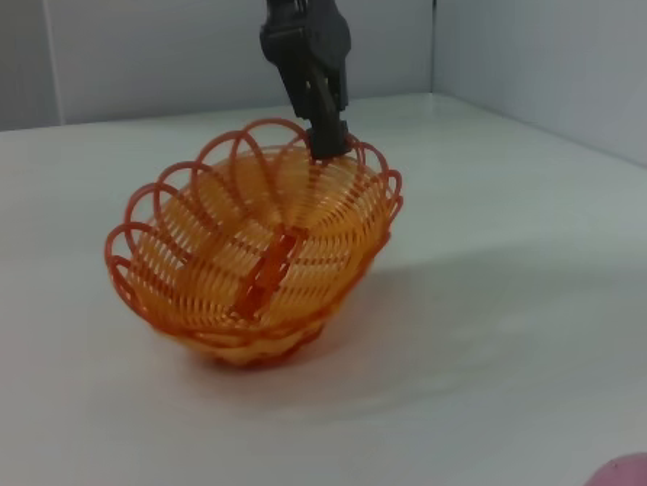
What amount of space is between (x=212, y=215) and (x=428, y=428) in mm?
170

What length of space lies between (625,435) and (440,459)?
7.6cm

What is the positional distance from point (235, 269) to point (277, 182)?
2.42 inches

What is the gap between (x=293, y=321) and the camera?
38.9cm

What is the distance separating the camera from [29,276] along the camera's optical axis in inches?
19.47

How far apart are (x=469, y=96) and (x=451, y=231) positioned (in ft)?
1.289

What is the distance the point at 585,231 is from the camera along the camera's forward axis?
1.821ft

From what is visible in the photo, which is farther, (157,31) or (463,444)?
(157,31)

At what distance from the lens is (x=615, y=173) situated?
0.676m

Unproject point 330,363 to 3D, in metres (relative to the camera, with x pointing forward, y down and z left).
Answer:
(0.398, 0.055, -0.003)

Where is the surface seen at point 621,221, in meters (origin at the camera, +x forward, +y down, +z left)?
(0.572, -0.014, -0.195)

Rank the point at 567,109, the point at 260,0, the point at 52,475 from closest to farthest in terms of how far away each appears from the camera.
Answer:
1. the point at 52,475
2. the point at 567,109
3. the point at 260,0

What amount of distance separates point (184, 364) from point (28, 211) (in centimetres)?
25.4

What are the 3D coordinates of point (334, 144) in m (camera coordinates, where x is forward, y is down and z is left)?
(0.460, -0.052, -0.006)

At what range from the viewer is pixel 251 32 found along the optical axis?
2.907 ft

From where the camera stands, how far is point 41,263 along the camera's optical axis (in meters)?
0.513

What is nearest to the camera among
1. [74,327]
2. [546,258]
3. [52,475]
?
[52,475]

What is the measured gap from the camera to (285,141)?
777 mm

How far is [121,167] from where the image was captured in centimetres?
69.9

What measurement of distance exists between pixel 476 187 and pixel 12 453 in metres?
0.400

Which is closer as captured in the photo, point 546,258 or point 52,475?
point 52,475

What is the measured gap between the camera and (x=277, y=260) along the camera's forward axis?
443 mm

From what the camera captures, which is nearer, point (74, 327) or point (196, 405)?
point (196, 405)
